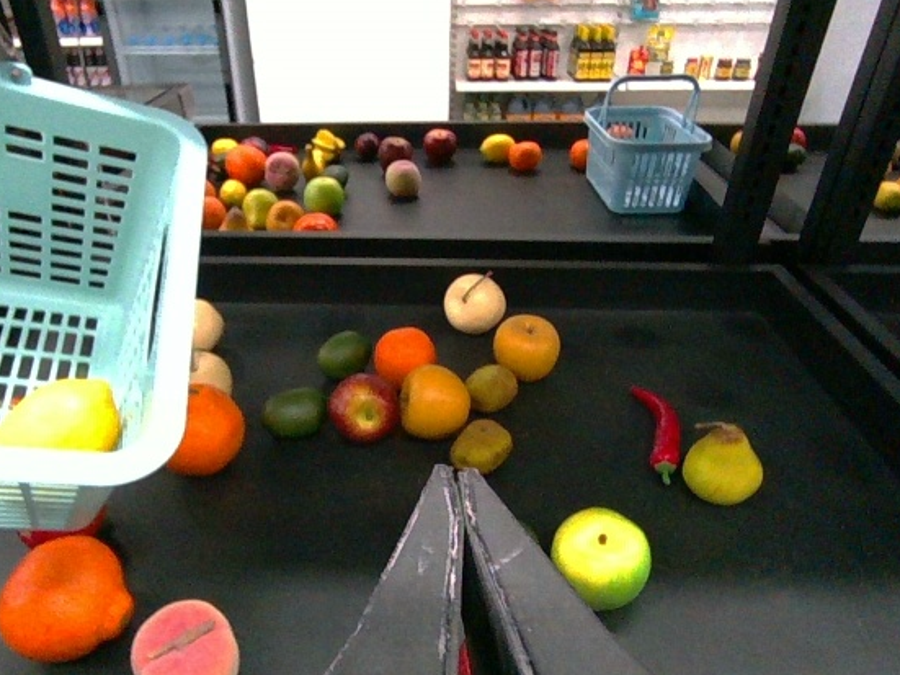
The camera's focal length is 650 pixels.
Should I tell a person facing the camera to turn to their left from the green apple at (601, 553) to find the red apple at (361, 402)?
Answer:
No
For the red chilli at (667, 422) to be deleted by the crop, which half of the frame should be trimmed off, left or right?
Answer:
Right
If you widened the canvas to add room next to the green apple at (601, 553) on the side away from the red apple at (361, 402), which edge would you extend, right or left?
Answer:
Right
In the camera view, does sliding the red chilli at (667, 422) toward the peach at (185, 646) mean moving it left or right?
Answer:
Left
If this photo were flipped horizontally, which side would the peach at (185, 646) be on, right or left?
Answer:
Right
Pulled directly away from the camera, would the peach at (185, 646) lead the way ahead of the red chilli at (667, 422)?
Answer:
No
